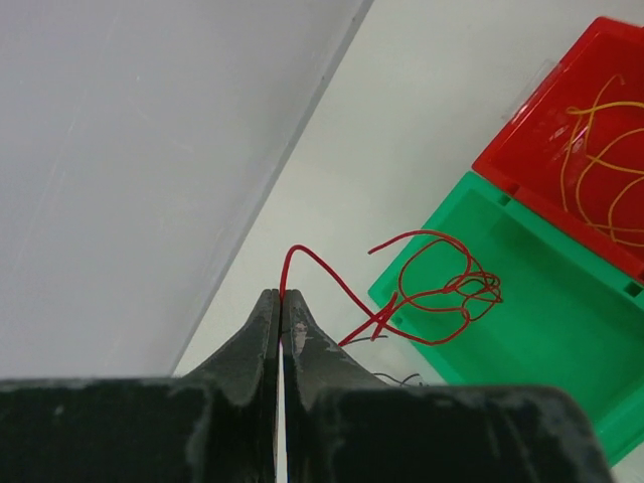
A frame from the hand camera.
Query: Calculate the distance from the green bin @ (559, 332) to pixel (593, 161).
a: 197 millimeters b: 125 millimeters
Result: b: 125 millimeters
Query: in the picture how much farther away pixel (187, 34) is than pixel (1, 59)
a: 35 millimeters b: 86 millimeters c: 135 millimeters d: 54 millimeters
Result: b: 86 millimeters
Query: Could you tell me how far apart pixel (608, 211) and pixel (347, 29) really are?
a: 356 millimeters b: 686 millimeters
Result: a: 356 millimeters
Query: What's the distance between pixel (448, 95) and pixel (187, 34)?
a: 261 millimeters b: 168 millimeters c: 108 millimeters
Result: a: 261 millimeters
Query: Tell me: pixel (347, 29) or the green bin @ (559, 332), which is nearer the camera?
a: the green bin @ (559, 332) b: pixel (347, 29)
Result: a: the green bin @ (559, 332)
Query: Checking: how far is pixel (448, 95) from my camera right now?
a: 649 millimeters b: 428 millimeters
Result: b: 428 millimeters
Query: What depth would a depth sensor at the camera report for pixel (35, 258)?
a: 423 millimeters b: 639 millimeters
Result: a: 423 millimeters
